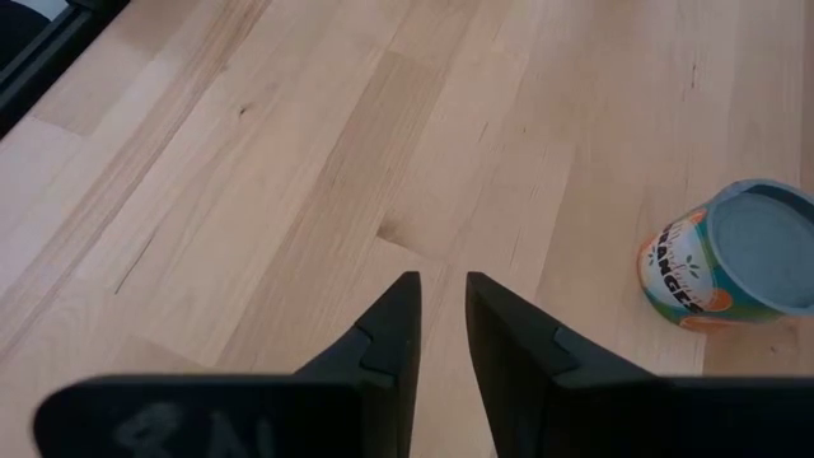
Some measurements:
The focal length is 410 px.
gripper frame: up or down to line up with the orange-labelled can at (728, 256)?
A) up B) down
B
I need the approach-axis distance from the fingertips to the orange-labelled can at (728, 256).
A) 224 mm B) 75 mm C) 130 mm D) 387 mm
B
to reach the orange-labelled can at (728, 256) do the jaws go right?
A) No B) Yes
B
